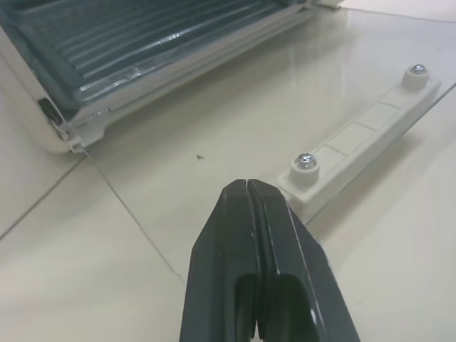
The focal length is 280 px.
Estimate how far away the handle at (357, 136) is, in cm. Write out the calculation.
Real span ~ 2.3 cm
Edge pixels: (346, 124), (376, 157)
Apparent span = sqrt((376 - 346)**2 + (157 - 124)**2) = 45 px
Depth = focal length * real span / apparent span = 280 * 2.3 / 45 = 14.3 cm
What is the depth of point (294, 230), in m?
0.07
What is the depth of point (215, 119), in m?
0.20
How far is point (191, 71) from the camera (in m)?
0.20
